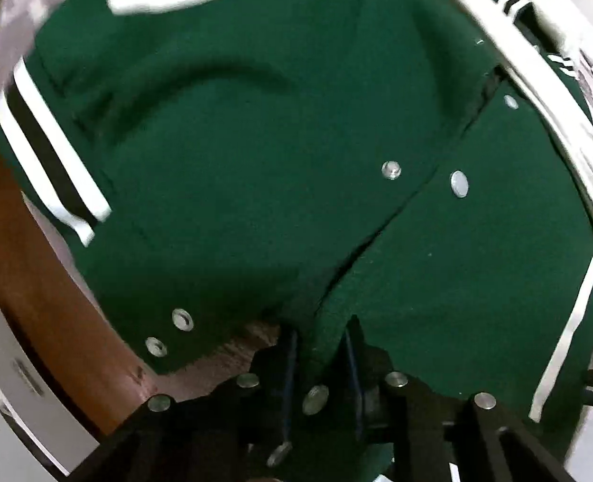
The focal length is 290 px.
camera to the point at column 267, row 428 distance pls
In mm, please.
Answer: The camera sees the point at column 267, row 428 at a depth of 61 millimeters.
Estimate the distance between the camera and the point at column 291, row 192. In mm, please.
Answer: From the lens, the point at column 291, row 192 is about 130 millimeters away.
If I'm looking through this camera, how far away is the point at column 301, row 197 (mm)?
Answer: The distance from the camera to the point at column 301, row 197 is 130 millimeters.
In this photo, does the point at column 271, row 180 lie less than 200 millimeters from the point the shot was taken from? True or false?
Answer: True
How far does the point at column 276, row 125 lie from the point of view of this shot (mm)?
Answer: The z-distance from the camera to the point at column 276, row 125 is 133 millimeters.
